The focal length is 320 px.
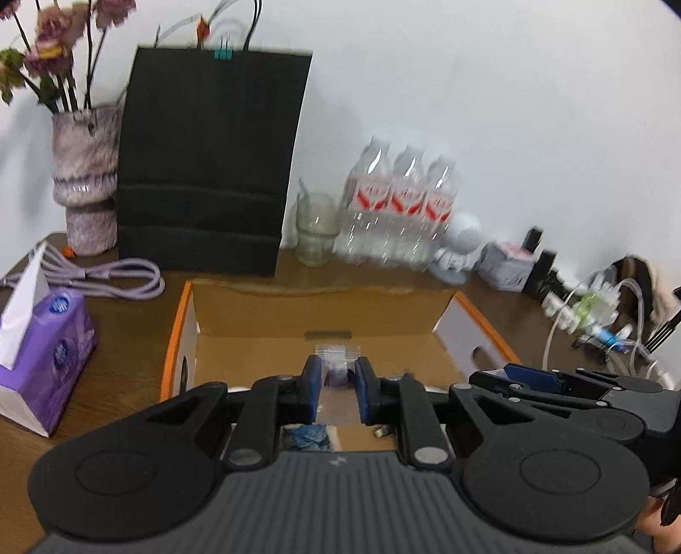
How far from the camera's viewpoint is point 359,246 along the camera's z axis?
0.56m

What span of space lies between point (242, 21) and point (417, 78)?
299 millimetres

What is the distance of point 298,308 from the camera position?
350 mm

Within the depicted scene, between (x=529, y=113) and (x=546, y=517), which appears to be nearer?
(x=546, y=517)

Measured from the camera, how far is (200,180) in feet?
1.24

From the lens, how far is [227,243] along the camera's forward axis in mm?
429

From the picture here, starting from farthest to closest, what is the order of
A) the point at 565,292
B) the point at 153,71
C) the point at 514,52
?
the point at 565,292 > the point at 514,52 > the point at 153,71

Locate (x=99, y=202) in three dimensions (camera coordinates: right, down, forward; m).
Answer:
(-0.368, -0.127, 0.376)

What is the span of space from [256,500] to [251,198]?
0.40 meters

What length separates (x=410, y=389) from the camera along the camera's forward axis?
9.4 centimetres

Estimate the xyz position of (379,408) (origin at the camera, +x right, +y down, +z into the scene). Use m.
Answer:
(0.013, 0.039, 0.095)

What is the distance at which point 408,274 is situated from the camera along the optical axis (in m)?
0.58

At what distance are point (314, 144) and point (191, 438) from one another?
0.50 meters

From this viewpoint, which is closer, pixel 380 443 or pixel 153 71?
pixel 380 443

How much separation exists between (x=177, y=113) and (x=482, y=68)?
0.50 m

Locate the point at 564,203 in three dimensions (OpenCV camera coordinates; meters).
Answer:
(0.542, -0.196, 0.607)

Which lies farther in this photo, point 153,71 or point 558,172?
point 558,172

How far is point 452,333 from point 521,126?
448 millimetres

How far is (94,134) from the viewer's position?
309mm

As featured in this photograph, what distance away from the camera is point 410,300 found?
384 millimetres

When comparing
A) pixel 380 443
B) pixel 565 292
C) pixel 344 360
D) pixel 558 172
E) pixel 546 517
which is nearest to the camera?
pixel 546 517

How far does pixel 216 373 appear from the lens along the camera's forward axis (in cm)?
29.2

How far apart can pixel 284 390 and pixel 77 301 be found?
267 millimetres
